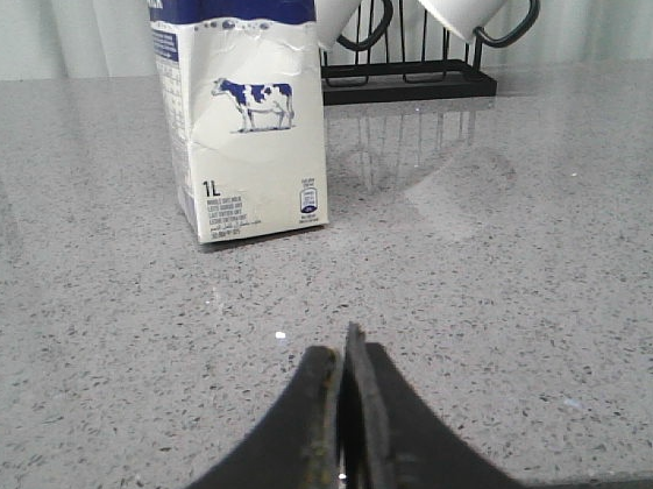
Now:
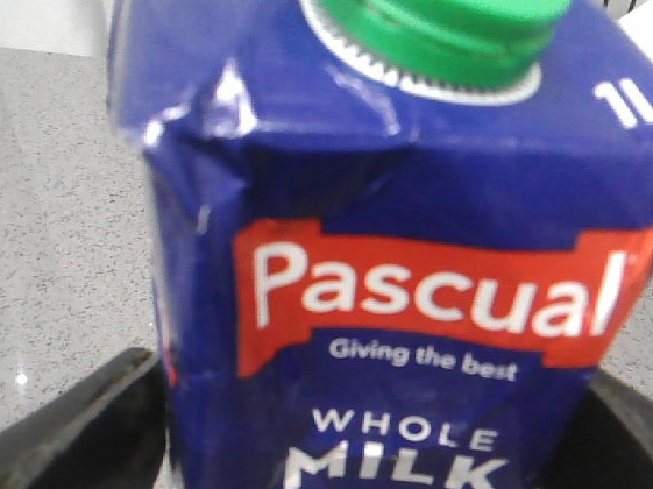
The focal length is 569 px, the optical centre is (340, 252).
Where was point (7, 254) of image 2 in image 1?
[26, 150]
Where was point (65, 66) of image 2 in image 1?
[37, 83]
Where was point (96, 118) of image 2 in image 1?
[68, 99]
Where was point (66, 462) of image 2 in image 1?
out of view
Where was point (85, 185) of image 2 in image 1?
[71, 123]
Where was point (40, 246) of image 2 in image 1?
[48, 145]
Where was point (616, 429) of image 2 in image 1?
out of view
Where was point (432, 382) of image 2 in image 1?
out of view
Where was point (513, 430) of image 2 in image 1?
out of view
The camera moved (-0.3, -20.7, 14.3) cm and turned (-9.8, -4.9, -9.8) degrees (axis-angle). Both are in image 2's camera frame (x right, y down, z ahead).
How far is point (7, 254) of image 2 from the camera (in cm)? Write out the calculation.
Match in image 1: (26, 150)
Lens distortion: small
With the camera's turn undone = (26, 150) rotated by (9.8, 4.9, 9.8) degrees = (102, 3)
Shift in y = 3 − 254 = -251 px
Pixels from centre = 3 − 252 = -249 px
Depth = (focal length × move down − pixels from centre × move ahead) ÷ shift = (569 × (-20.7) − (-249) × 14.3) ÷ (-251) = (-11778.3 − (-3560.7)) ÷ (-251) = -8217.6 ÷ (-251) = 32.7 cm
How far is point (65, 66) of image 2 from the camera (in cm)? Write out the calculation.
Match in image 1: (37, 83)
Lens distortion: small
With the camera's turn undone = (37, 83) rotated by (9.8, 4.9, 9.8) degrees = (119, -68)
Shift in y = -68 − 66 = -134 px
Pixels from centre = -68 − 252 = -320 px
Depth = (focal length × move down − pixels from centre × move ahead) ÷ shift = (569 × (-20.7) − (-320) × 14.3) ÷ (-134) = (-11778.3 − (-4576)) ÷ (-134) = -7202.3 ÷ (-134) = 53.7 cm
